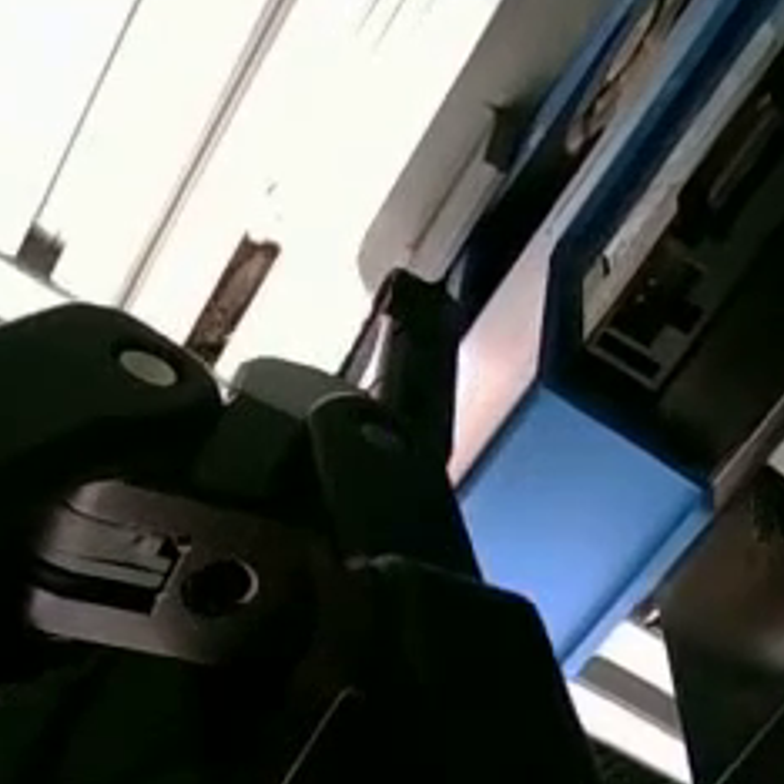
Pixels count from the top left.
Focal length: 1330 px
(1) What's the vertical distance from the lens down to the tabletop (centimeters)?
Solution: The camera is at 27.3 centimeters.
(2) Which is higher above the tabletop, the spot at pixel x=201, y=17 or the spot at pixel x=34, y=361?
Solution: It's the spot at pixel x=34, y=361.
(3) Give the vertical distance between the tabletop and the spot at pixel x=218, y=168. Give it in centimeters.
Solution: Its height is 0.0 centimeters.
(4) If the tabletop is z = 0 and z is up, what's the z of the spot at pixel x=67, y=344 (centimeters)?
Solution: It's 17.8 centimeters up.
